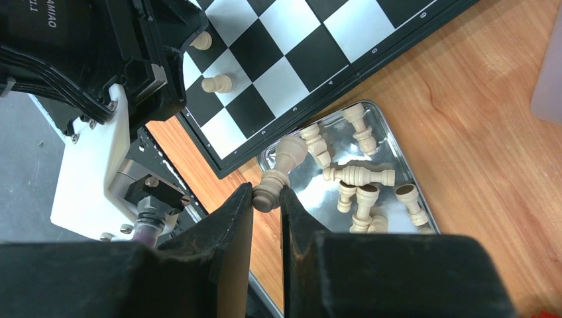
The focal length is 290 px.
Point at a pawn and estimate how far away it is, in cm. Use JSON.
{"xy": [217, 84], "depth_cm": 23.5}
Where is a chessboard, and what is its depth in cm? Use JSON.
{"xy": [297, 49], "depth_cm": 21.7}
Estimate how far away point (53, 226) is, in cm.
44.9
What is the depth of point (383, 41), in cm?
19.5
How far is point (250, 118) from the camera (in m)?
0.248
